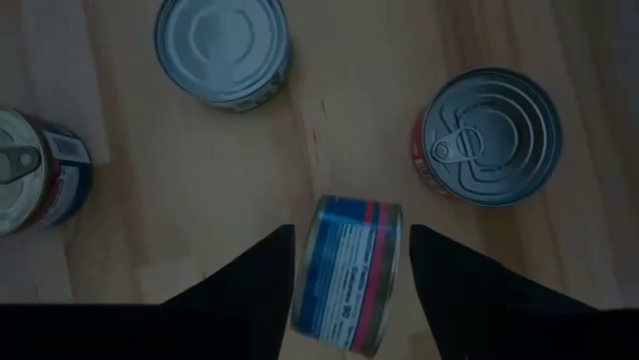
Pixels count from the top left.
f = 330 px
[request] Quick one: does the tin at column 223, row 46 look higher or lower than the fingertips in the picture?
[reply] higher
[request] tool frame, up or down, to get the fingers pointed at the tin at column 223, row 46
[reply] up
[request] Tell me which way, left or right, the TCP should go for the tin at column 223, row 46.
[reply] left
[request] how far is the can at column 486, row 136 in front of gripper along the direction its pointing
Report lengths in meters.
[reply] 0.102 meters
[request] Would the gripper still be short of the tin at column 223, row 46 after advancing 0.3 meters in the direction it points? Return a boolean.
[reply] false
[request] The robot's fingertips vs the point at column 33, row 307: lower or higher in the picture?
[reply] higher
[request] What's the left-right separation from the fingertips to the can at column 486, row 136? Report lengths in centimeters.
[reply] right by 9.0 centimeters
